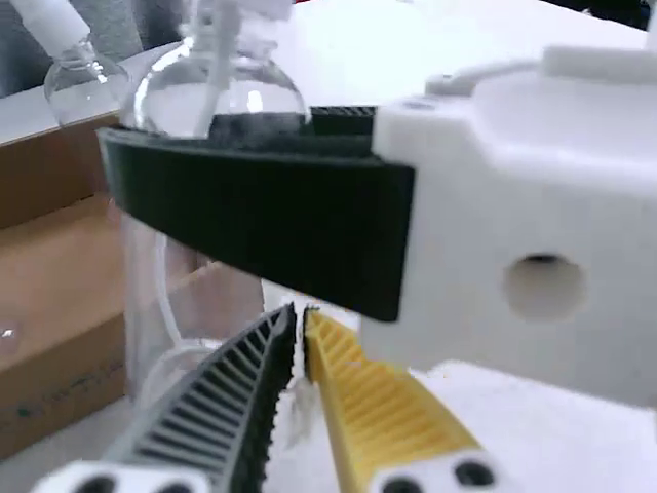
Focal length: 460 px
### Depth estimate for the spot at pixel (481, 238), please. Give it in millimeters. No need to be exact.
64 mm

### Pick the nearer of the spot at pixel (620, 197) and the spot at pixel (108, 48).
the spot at pixel (620, 197)

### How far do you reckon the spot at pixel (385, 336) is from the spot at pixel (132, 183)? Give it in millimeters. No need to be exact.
56 mm

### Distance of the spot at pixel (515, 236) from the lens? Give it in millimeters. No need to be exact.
62 mm

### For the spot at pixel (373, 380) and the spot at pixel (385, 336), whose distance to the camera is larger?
the spot at pixel (373, 380)

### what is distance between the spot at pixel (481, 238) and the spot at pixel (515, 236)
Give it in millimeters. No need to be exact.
4 mm

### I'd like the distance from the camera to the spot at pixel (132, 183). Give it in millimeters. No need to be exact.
89 mm

